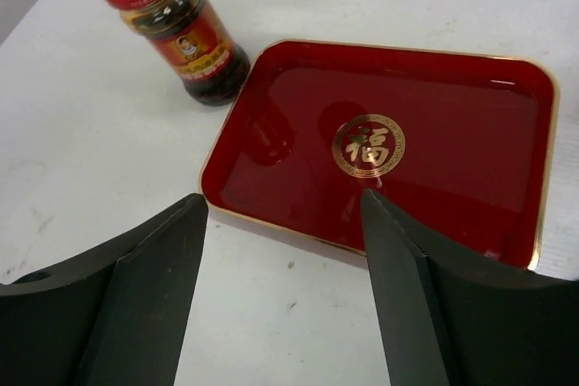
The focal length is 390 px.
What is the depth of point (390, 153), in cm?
29.5
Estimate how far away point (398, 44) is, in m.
0.344
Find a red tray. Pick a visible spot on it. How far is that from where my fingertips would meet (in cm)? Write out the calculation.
Where the fingertips would meet: pixel (283, 200), depth: about 14.9 cm
Red tray: pixel (454, 161), depth: about 27.8 cm
Ahead = object depth - fingertip depth = 27.8 - 14.9 = 12.9 cm
Right of the fingertips: about 11.8 cm
Down from the fingertips: about -1.1 cm
Total distance = sqrt(ahead^2 + right^2 + down^2) = sqrt(12.9^2 + 11.8^2 + (-1.1)^2) = 17.5 cm
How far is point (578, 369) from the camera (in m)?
0.041
